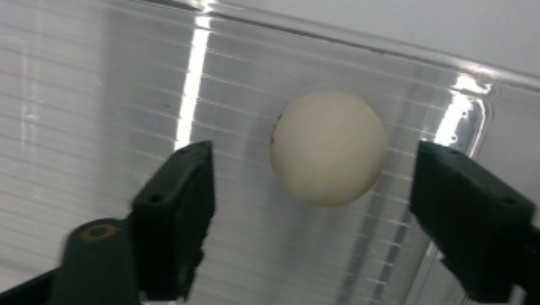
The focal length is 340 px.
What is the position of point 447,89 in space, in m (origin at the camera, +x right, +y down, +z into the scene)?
(0.071, -0.025, 0.130)

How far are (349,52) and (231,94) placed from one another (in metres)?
0.052

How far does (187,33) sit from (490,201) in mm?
124

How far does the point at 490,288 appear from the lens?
7.2cm

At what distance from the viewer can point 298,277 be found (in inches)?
6.52

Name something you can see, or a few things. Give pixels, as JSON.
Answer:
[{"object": "clear plastic box", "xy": [72, 73]}, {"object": "white ball", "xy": [329, 147]}]

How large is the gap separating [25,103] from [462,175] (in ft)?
0.606

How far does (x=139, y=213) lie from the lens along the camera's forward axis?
6.9cm

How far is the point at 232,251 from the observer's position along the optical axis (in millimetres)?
167

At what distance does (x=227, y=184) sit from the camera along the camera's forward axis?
15.7 centimetres

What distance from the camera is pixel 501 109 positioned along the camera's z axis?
129 mm

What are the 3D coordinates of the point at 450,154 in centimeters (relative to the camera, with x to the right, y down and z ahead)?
(5.0, 0.1, 9.0)

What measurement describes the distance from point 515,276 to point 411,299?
101 millimetres

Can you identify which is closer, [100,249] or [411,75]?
[100,249]

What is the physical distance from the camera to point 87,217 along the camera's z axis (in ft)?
0.577

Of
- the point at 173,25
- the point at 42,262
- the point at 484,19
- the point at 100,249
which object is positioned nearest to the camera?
the point at 100,249

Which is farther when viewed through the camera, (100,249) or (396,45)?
(396,45)

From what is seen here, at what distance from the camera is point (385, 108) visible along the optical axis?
136 mm
